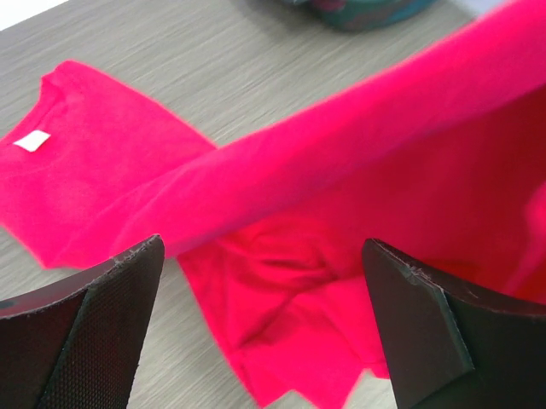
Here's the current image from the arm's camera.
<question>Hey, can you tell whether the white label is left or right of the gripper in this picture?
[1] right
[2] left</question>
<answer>[2] left</answer>
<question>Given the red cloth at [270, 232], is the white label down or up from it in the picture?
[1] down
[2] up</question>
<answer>[2] up</answer>
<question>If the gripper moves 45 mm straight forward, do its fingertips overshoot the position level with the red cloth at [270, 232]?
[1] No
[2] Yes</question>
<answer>[1] No</answer>
